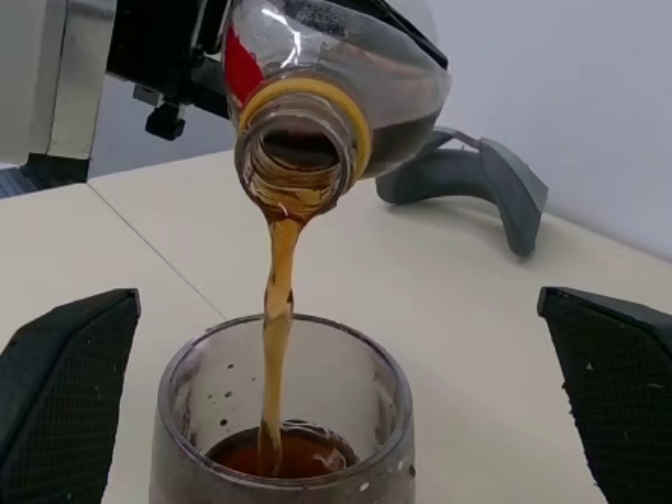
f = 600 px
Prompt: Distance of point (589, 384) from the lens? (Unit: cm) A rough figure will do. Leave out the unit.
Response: 9

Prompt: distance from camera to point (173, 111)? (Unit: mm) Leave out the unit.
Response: 190

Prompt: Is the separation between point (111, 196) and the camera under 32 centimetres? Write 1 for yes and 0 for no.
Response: 0

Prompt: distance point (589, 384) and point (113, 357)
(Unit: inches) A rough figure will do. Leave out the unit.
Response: 3

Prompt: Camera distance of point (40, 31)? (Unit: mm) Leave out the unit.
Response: 127

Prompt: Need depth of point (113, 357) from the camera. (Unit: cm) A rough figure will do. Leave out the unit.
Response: 8

